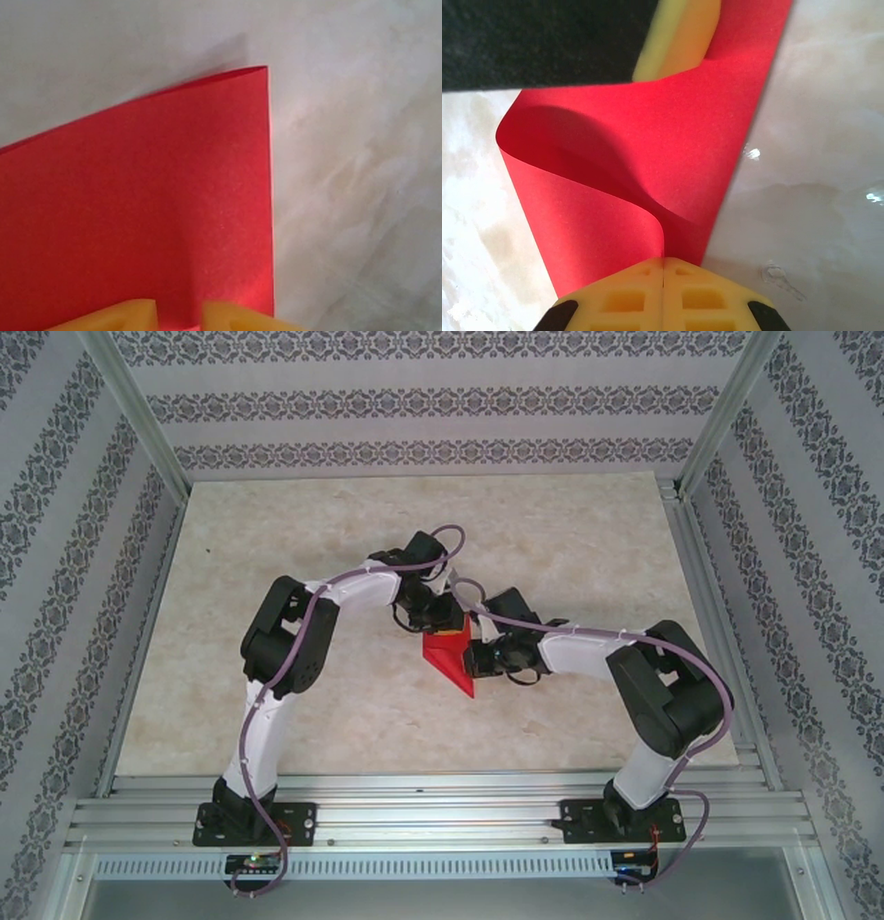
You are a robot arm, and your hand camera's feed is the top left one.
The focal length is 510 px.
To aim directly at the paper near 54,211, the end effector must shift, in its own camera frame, up.
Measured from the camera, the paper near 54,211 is 7 cm away.
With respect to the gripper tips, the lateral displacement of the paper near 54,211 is 2 cm left.
